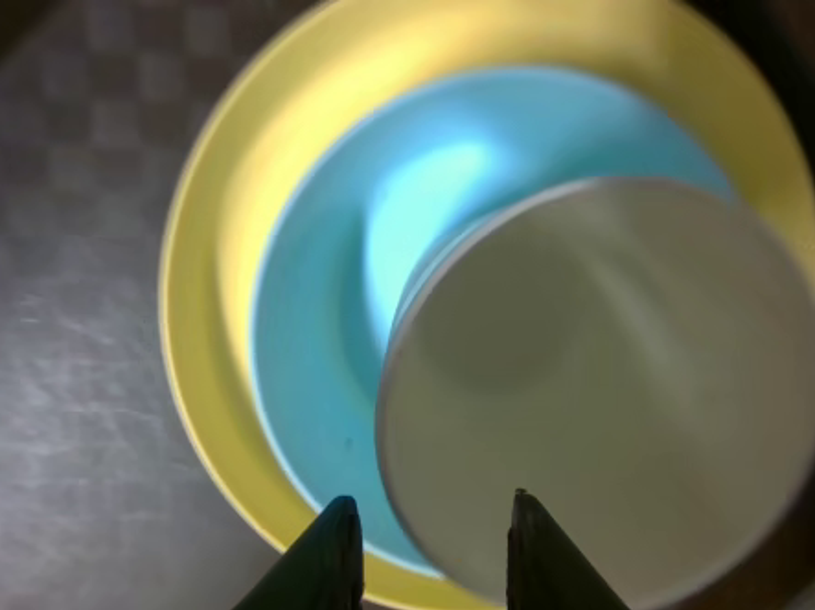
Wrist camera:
EE-frame delta to the yellow plate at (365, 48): left: 0.017 meters, up: 0.073 meters and forward: 0.105 meters
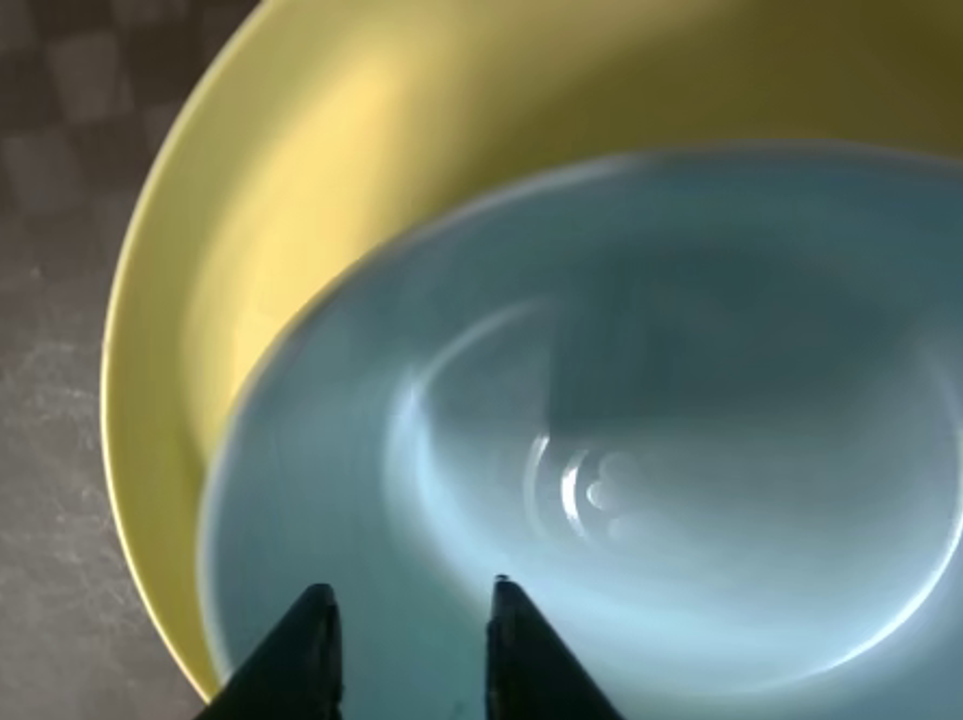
EE-frame delta to the yellow plate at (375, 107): left: 0.005 meters, up: 0.065 meters and forward: 0.054 meters
